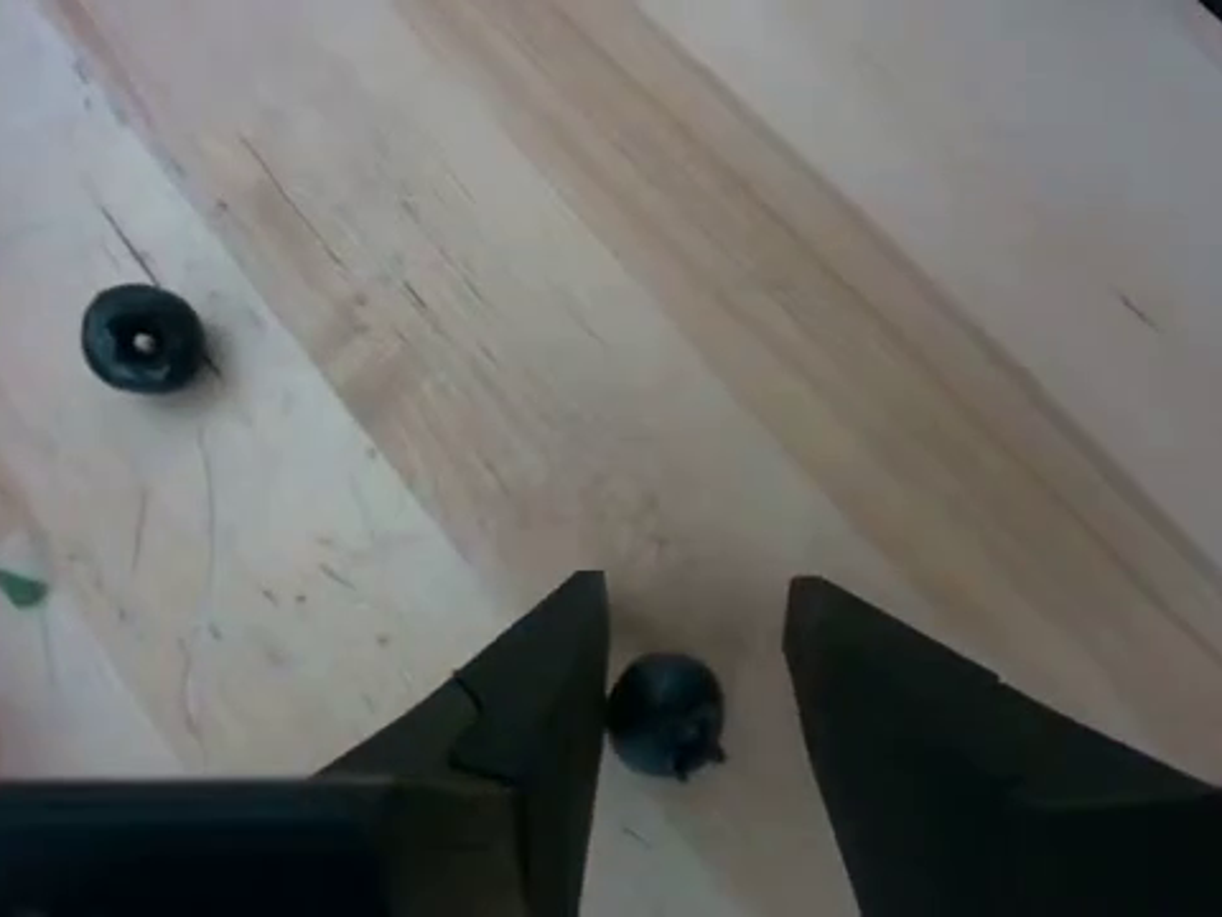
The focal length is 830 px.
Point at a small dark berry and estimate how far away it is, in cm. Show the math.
Pixel: (665, 714)
Edge pixels: (665, 653), (665, 778)
Apparent size = 778 − 653 = 125 px
Actual size ≈ 1.4 cm
Depth = focal length × actual size ÷ apparent size = 830 × 1.4 ÷ 125 = 9.3 cm
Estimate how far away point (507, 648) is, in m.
0.082
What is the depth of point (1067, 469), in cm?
10.5
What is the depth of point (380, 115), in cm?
11.6
